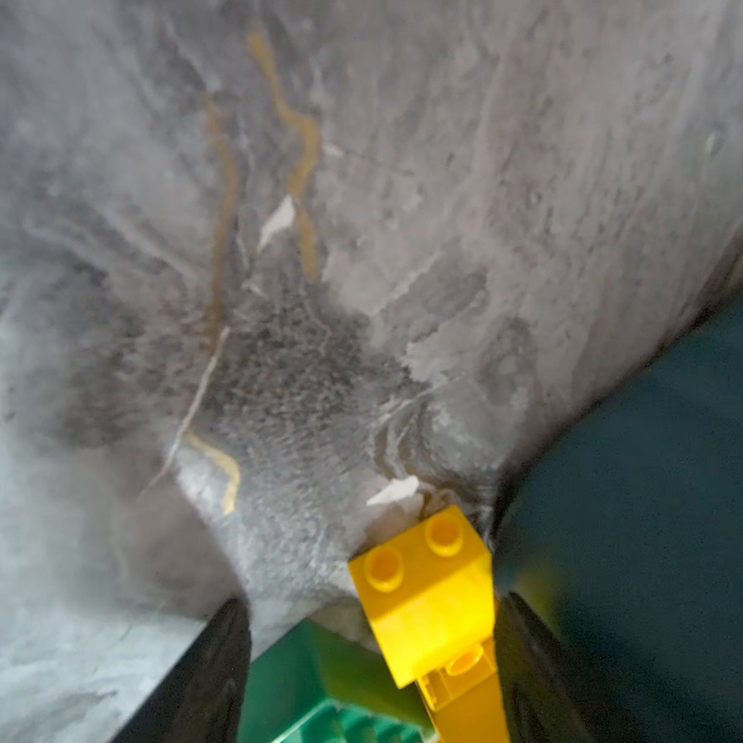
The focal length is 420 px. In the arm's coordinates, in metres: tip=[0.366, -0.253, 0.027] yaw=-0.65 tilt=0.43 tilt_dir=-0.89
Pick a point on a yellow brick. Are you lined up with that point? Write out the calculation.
Yellow brick: pixel (425, 598)
Going straight down, the gripper lands at: (366, 624)
Offset right in the image ≈ 0.013 m
Offset up in the image ≈ 0.004 m
Image right, in the arm's axes = (cos(yaw), sin(yaw)) = (cos(-0.65), sin(-0.65)) = (0.796, -0.605)
Image up, in the arm's axes = (-sin(yaw), cos(yaw)) = (0.605, 0.796)
Move = offset right · image right + offset up · image up = 0.013 · (0.796, -0.605) + 0.004 · (0.605, 0.796) = (0.013, -0.005) m
Target = tip + move = (0.366, -0.253) + (0.013, -0.005) = (0.379, -0.258) m
Distance to move = √(0.013² + (-0.005)²) = 0.014 m
Lined up (within 0.02 m)? 0.014 < 0.02, so yes
